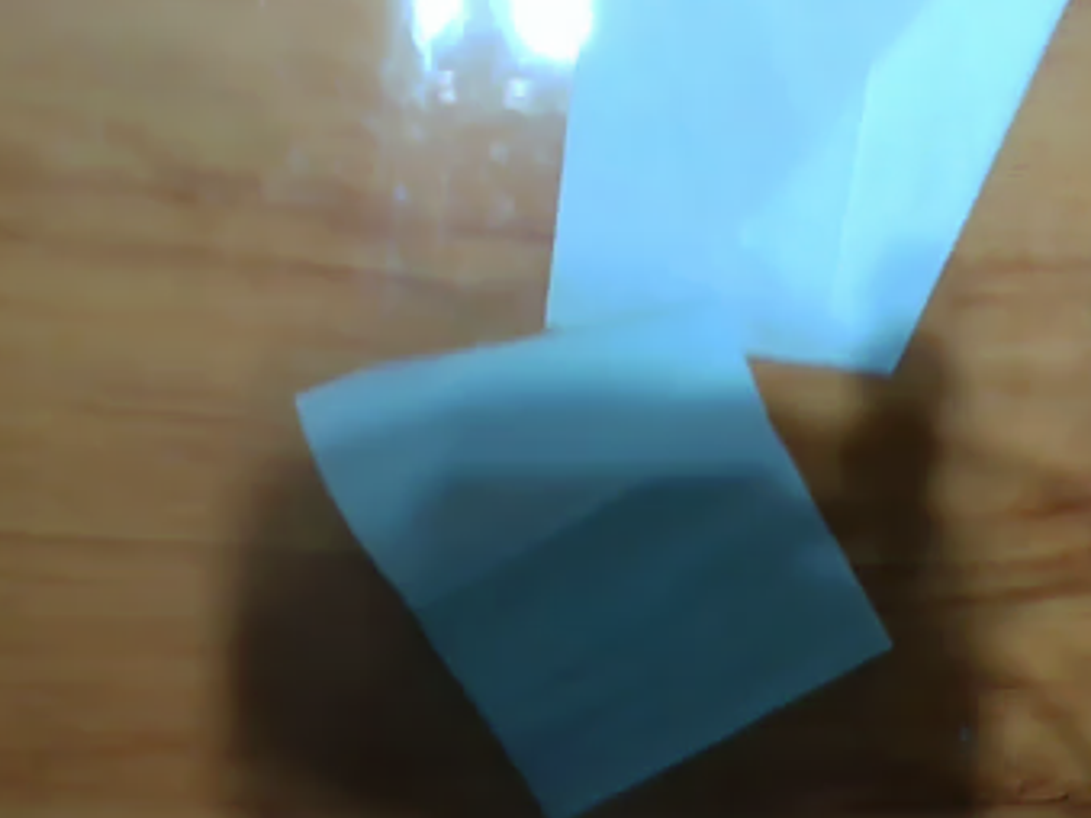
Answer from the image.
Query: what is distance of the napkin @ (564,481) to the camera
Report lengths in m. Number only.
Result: 0.411
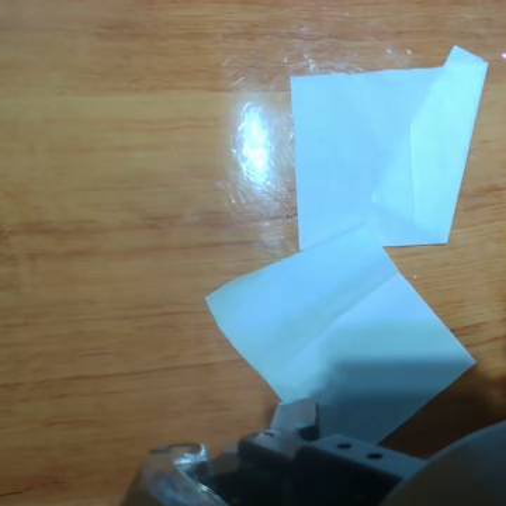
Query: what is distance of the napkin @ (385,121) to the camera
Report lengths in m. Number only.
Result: 0.423
